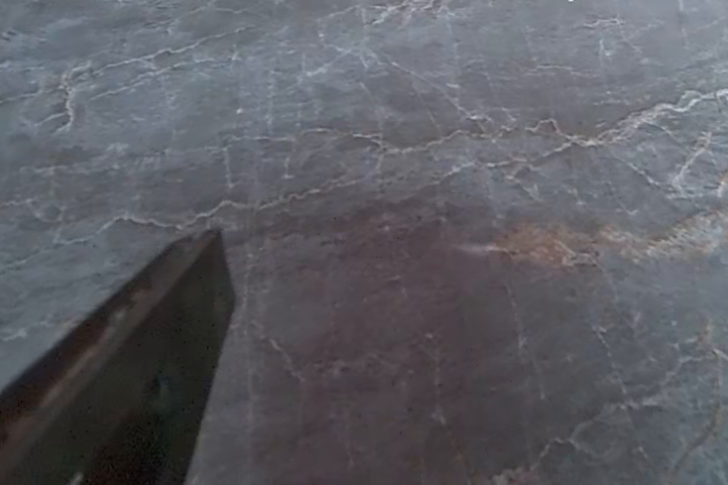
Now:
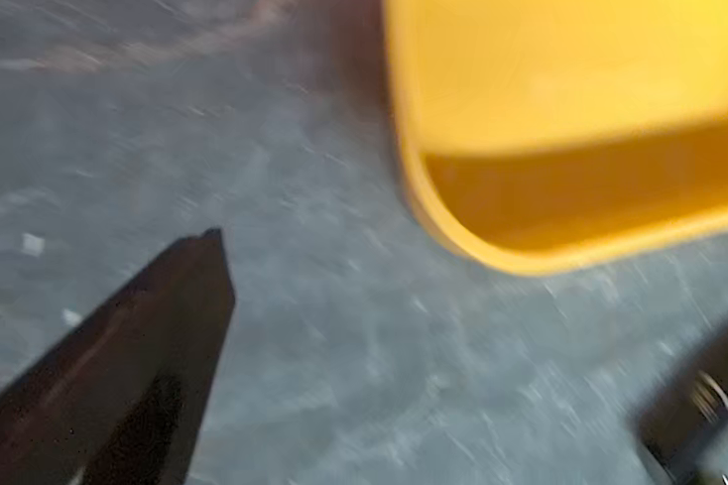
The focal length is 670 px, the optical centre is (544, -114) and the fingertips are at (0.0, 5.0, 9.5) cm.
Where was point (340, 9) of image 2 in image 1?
out of view
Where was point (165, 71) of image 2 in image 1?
[664, 278]
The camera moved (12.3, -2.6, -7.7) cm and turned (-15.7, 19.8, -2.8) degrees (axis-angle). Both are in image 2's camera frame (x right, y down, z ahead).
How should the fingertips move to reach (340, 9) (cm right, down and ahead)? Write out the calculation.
In image 1: out of view, so can't triangulate
Depth by eye ≈ 32.8 cm
Right of the camera ≈ -10.0 cm
Down from the camera ≈ 5.6 cm
From the fingertips = (right, down, depth) − fingertips = (-10.0, 5.6, 32.8) − (0.0, 5.0, 9.5) = (-10.0, 0.6, 23.3) cm
Between the fingers? no
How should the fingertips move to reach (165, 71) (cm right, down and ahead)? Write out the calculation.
In image 1: (664, 278)
Lens distortion: small
Without the rotation = (664, 278) rotated by (15.7, -19.8, 2.8) degrees = (415, 60)
Disparity in x = 415 − 165 = 250 px
Pixels from centre = 415 − 544 = -129 px
Depth = (focal length × move right − pixels from centre × move ahead) ÷ disparity = (670 × 12.3 − (-129) × (-7.7)) ÷ 250 = (8241 − 993.3) ÷ 250 = 7247.7 ÷ 250 = 29.0 cm
Right of the camera ≈ -16.5 cm
Down from the camera ≈ 7.5 cm
From the fingertips = (right, down, depth) − fingertips = (-16.5, 7.5, 29.0) − (0.0, 5.0, 9.5) = (-16.5, 2.5, 19.5) cm
Between the fingers? no
